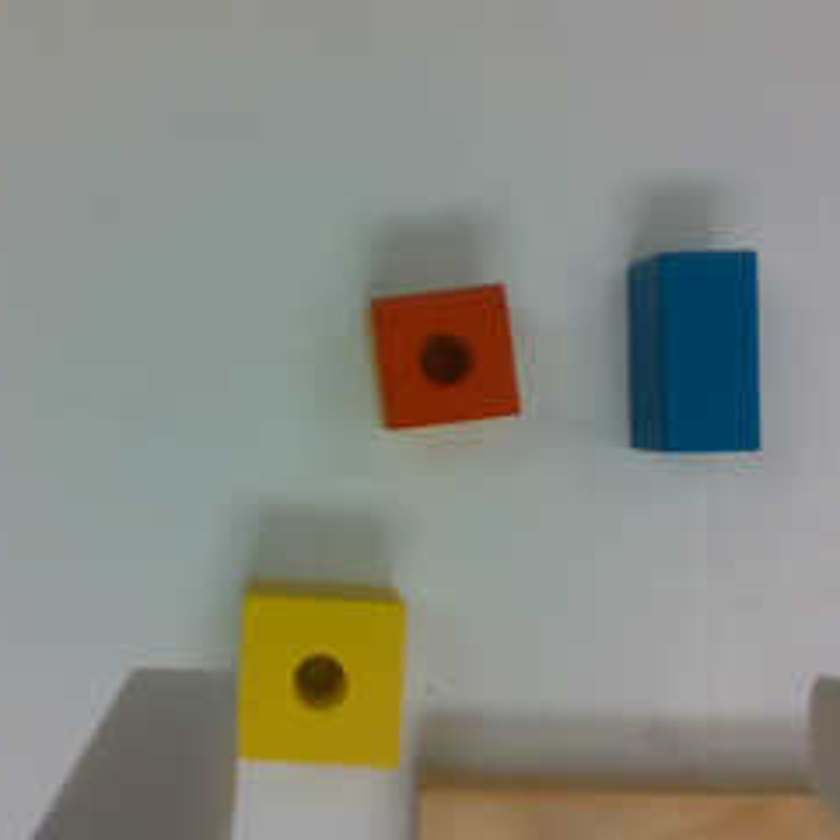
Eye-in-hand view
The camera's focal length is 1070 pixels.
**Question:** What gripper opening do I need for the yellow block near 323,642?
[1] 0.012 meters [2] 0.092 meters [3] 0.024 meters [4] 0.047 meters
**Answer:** [4]

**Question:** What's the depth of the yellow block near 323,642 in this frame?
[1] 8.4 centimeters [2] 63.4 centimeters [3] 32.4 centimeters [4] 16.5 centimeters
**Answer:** [3]

